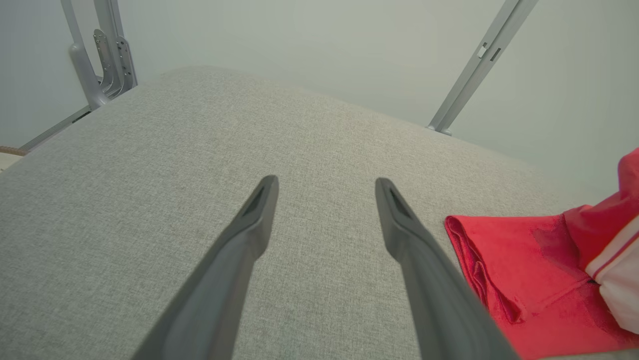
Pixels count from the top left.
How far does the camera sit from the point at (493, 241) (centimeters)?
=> about 26.0 centimeters
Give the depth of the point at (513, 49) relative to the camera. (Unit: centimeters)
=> about 57.6 centimeters
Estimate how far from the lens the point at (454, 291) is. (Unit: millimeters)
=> about 61 millimeters
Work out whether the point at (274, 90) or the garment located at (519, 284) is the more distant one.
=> the point at (274, 90)
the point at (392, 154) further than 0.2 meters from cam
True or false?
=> true
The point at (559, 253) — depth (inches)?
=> about 10.6 inches
